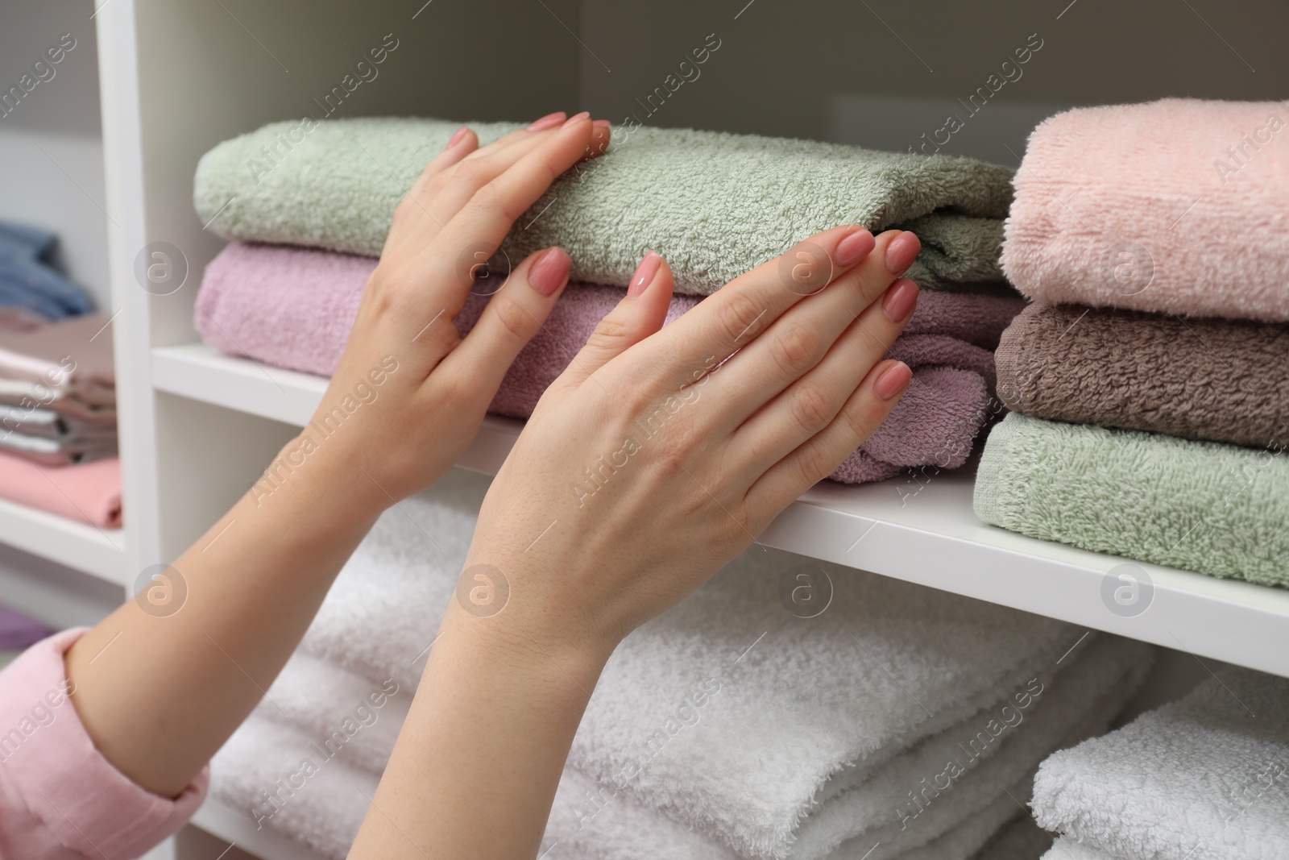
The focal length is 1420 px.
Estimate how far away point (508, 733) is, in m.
0.49
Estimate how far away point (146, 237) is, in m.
0.66
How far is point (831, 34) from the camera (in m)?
0.71
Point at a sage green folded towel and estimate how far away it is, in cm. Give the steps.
Location: (619, 195)
Edge pixels: (200, 182), (1005, 214)
Span in pixels = sqrt((1005 - 200)^2 + (214 - 182)^2) = 806 px
True span: about 30.0 cm
Distance = focal length * true span / span in pixels = 1420 * 30.0 / 806 = 52.9 cm
